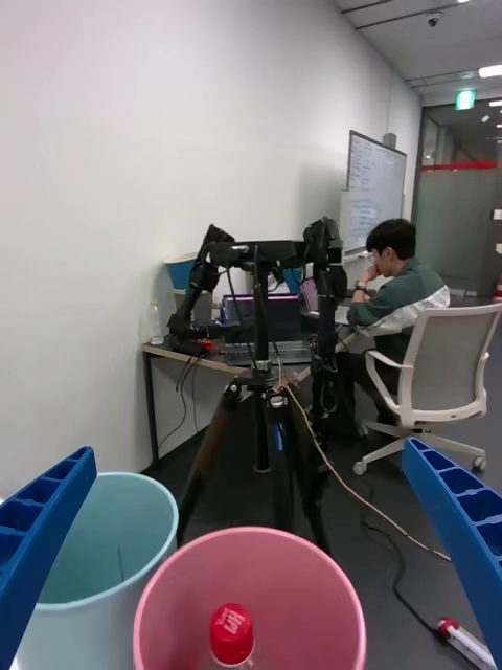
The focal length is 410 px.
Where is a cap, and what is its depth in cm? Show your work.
Position in the image: (231, 633)
Endpoints: (209, 637), (253, 637)
Size in the image = 253 - 209 = 44 px
Actual size ≈ 3.3 cm
Distance = focal length × actual size / size in the image = 410 × 3.3 / 44 = 30.8 cm
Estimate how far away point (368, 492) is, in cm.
197.4
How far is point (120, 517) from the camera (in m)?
0.468
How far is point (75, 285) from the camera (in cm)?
158.9
